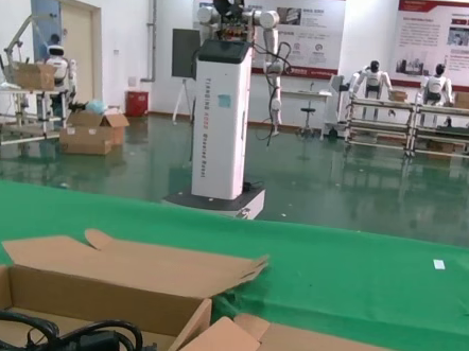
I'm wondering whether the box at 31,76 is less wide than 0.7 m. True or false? True.
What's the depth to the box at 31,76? 474.3 cm, roughly.
